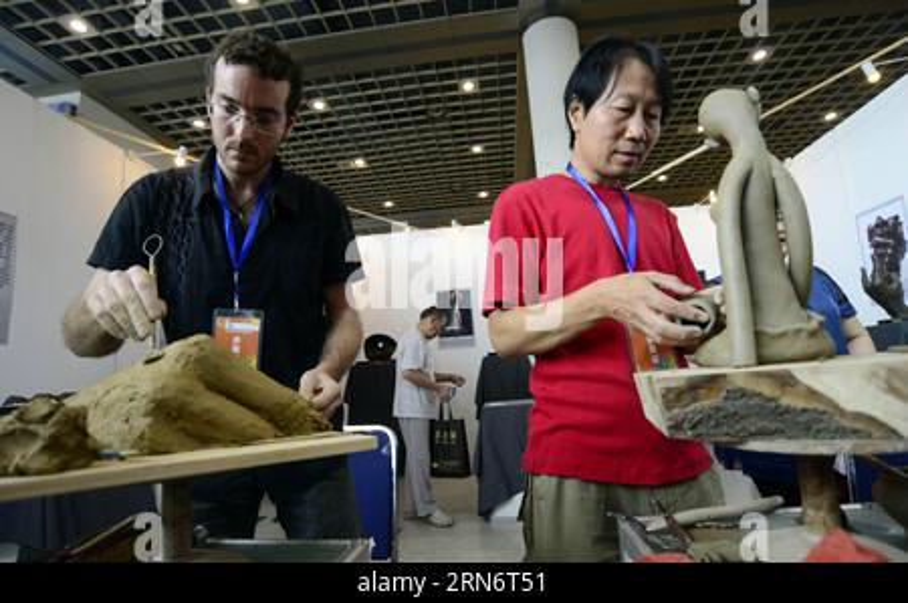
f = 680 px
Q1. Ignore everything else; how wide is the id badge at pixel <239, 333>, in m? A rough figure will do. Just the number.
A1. 0.1

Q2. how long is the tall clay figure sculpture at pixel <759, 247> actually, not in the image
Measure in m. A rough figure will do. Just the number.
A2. 0.4

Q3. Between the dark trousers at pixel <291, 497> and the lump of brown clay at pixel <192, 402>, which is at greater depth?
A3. dark trousers

